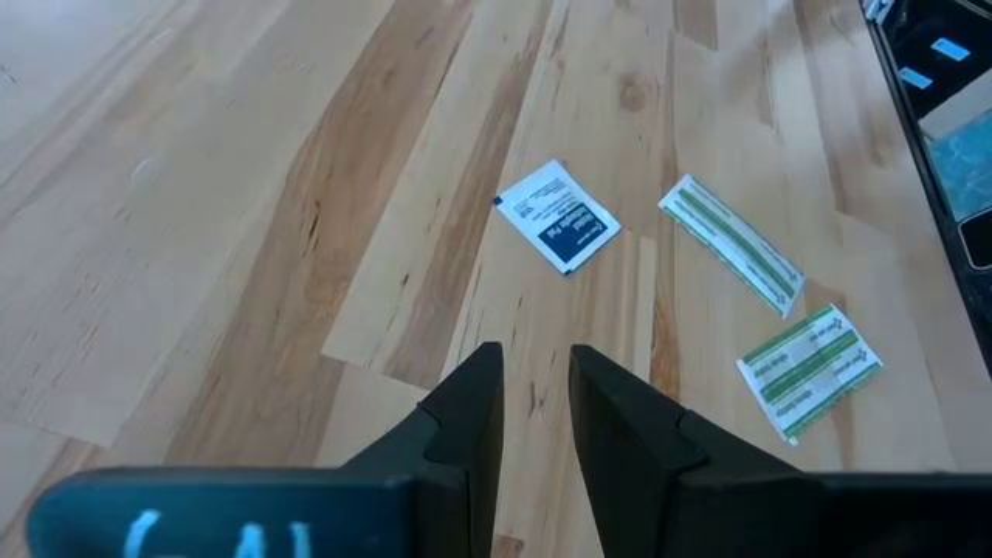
### More than 0.07 meters wide: is that true of the blue-marked packet @ [552, 211]? Yes or no?
no

### Depth of the blue-marked packet @ [552, 211] from the viewer, in meters?
The camera is 0.247 meters from the blue-marked packet @ [552, 211].

